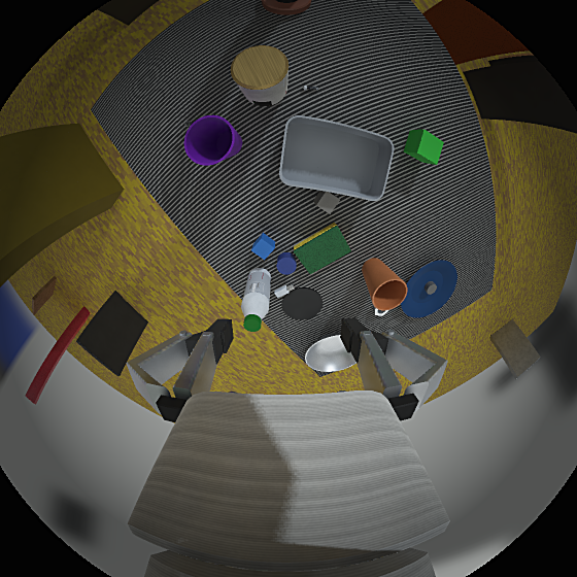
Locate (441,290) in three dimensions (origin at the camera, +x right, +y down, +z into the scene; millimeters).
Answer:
(438, 4, 494)

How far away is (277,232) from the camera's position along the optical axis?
40.6 cm

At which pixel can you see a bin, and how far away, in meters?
[335,158], 0.319 meters

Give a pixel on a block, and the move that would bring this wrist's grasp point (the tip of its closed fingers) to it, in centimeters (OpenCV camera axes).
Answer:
(326, 201), offset (6.5, -17.5, 19.3)

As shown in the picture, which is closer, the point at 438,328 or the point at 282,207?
the point at 282,207

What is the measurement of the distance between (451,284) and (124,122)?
891 millimetres

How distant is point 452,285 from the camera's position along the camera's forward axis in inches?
18.52

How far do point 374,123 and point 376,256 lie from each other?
11.11 inches

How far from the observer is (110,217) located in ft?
3.505

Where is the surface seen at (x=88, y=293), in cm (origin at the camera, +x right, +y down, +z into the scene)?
(-202.3, 4.7, 144.3)

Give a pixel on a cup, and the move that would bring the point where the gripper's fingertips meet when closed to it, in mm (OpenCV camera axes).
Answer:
(211, 140), offset (-126, -273, 133)

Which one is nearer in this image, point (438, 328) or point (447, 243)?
point (447, 243)

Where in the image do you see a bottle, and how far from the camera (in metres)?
[256, 299], 0.367 metres

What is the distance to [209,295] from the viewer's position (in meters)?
1.482

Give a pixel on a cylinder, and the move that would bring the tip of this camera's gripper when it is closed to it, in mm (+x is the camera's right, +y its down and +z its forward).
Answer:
[286, 263], offset (-2, -78, 280)

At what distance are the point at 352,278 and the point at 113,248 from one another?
5.533 ft

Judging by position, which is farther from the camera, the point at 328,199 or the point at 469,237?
the point at 469,237

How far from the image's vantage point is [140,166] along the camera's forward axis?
0.302 meters

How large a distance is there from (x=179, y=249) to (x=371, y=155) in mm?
1290

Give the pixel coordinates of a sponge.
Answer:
(321, 248)

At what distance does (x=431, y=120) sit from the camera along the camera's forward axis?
254mm

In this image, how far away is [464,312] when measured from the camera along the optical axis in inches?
66.71

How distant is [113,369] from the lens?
112.8 centimetres
